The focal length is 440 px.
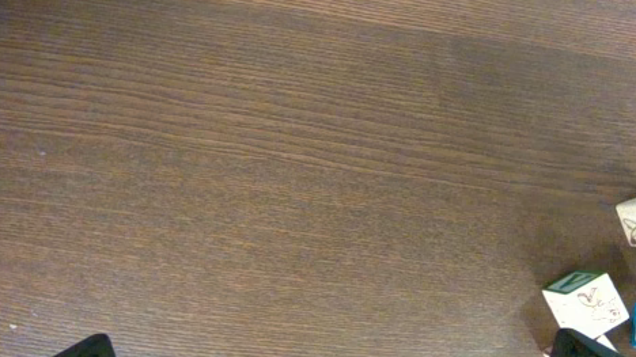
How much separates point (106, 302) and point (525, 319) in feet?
0.886

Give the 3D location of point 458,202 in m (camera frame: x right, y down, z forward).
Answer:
(0.095, 0.017, 0.292)

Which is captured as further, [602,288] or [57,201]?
[57,201]

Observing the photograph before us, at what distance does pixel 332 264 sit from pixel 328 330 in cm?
4.2

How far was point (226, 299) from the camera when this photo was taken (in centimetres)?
28.0

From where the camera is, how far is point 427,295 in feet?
0.925

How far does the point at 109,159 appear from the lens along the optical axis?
292 mm

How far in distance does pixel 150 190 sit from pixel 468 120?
0.217 meters

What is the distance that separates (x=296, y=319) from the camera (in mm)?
278

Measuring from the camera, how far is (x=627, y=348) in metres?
0.278

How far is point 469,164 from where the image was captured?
29.6cm

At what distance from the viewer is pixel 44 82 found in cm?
29.9

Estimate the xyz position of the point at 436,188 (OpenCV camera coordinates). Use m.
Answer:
(0.080, 0.007, 0.293)

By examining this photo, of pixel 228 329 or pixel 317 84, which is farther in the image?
pixel 317 84

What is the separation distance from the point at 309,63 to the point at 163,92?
0.099m

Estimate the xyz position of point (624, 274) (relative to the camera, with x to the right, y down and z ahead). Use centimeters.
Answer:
(20.9, 6.6, 28.6)

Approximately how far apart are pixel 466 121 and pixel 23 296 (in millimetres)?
308

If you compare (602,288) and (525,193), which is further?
(525,193)

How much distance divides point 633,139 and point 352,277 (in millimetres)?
221

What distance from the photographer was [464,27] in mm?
311

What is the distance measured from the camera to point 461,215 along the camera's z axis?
11.43 inches
